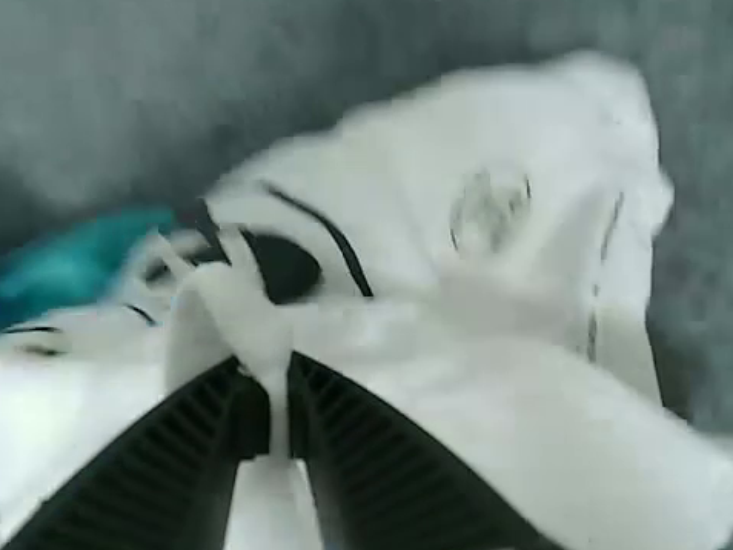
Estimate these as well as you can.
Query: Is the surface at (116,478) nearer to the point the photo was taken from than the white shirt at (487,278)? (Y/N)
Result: Y
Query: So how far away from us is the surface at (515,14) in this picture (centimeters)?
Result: 26 cm
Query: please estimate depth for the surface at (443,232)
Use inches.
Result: 10 in
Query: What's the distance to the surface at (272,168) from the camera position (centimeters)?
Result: 26 cm
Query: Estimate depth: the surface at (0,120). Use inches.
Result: 11 in
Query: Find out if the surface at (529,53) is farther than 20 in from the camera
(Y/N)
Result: N
